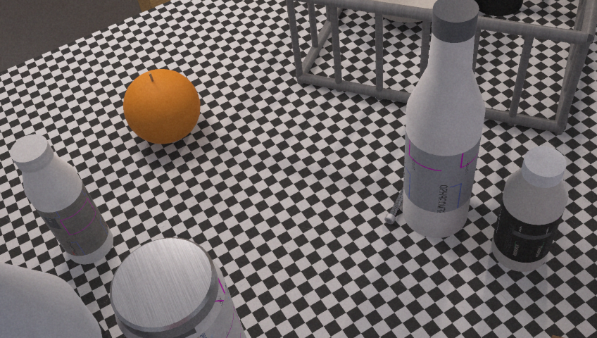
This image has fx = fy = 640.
Question: What's the depth to the bottle seen at [443, 126] (inches)?
Answer: about 18.7 in

Question: What's the extra depth of the bolt seen at [395, 208] beyond the point at [464, 3] (inches)?
Answer: about 6.8 in

Question: How far into the scene is the point at [184, 308], counting from the camera (inches)?
Answer: about 15.4 in

